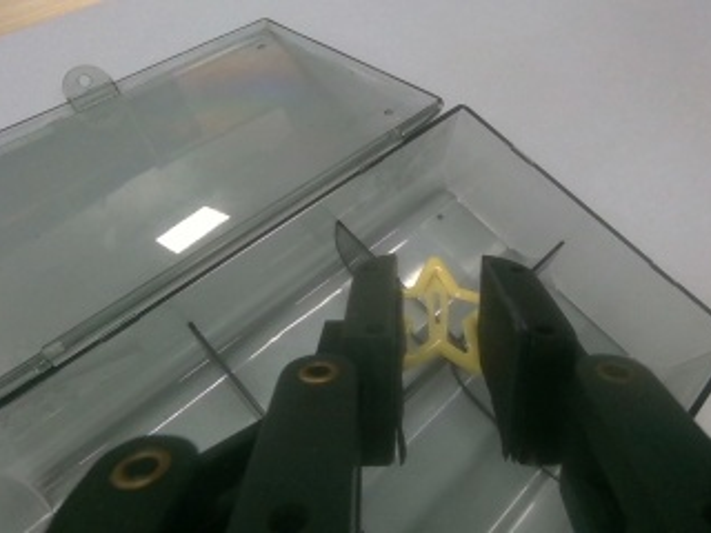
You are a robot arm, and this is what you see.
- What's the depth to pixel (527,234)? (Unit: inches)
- It's about 7.3 inches away.
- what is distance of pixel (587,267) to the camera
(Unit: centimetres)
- I'd estimate 17.1 centimetres.
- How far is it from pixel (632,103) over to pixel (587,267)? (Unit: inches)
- approx 5.3 inches
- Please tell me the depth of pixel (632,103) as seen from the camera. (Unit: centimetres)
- Roughly 24.9 centimetres.
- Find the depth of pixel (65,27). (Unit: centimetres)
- 23.6 centimetres.
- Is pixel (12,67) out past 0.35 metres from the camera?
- no
